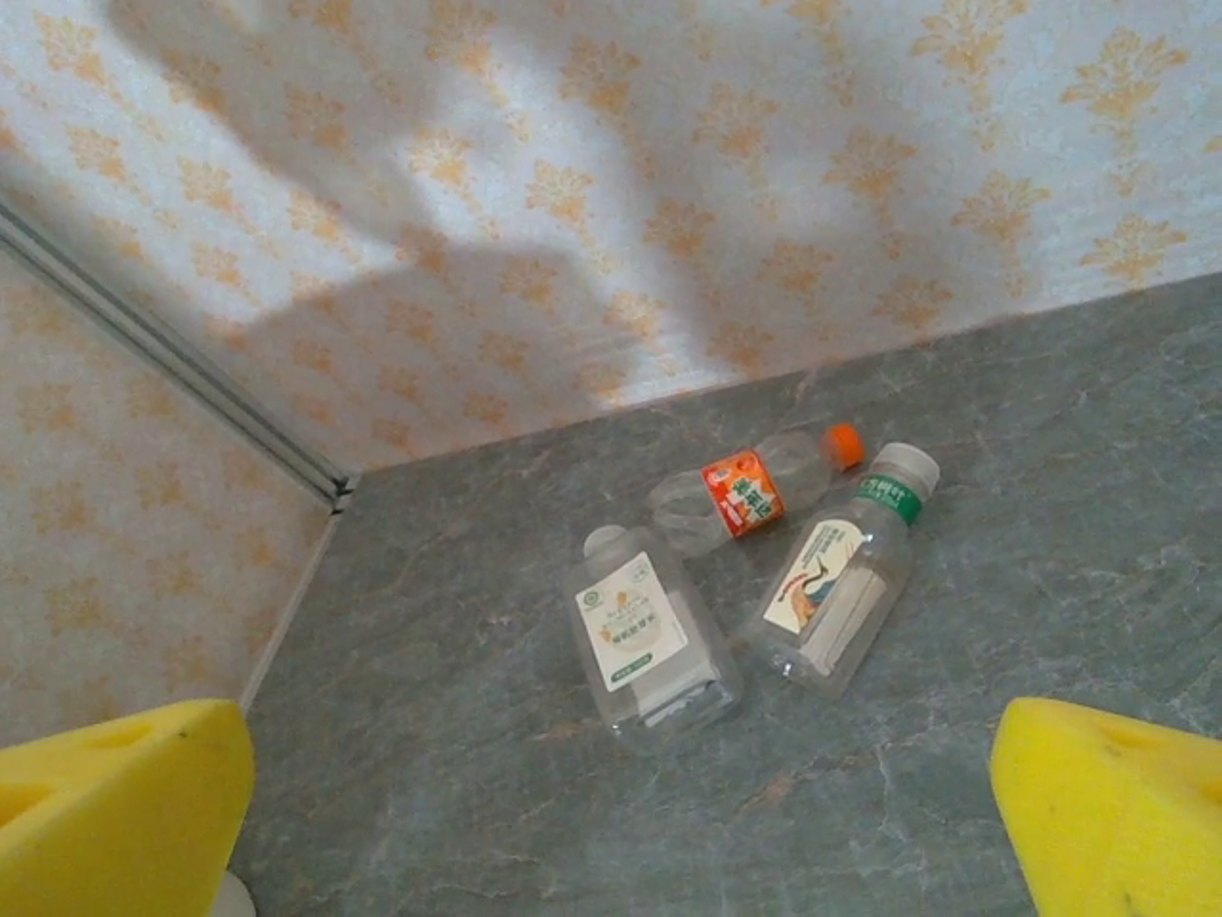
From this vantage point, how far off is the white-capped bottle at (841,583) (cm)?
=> I'd say 43.0 centimetres.
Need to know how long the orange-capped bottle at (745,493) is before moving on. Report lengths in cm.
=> Best guess, 15.9 centimetres.
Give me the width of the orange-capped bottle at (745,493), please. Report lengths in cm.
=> I'd estimate 5.1 centimetres.
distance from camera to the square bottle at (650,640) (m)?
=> Approximately 0.476 metres.
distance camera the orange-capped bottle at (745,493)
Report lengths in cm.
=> Approximately 51.7 centimetres.
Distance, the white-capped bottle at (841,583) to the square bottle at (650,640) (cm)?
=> Close to 12.6 centimetres.
